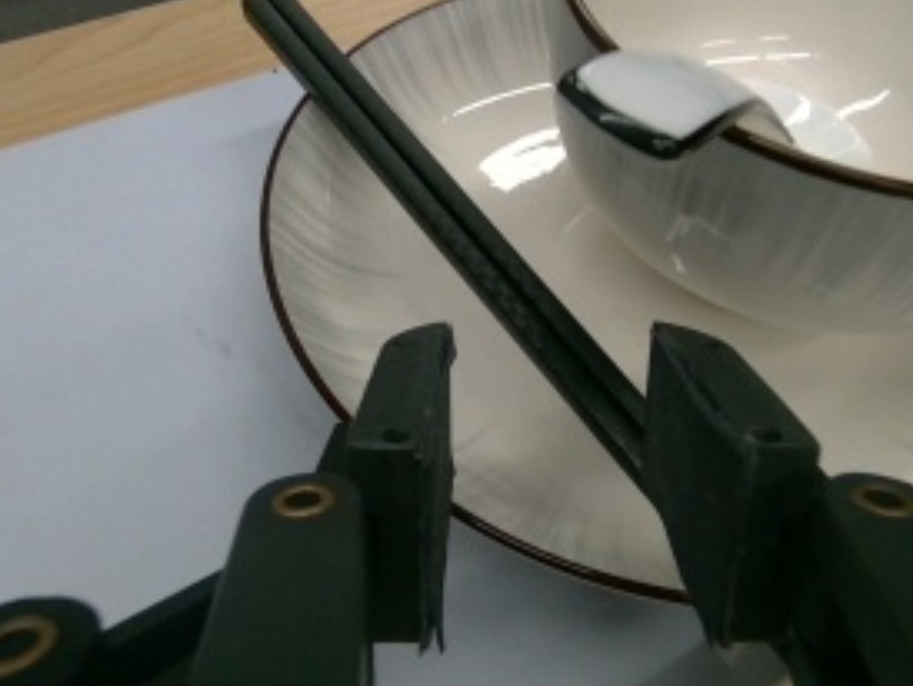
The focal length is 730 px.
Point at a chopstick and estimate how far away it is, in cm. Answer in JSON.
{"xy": [528, 308], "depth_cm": 12.6}
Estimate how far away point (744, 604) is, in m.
0.071
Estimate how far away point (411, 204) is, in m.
0.153
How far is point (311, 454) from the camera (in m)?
0.150
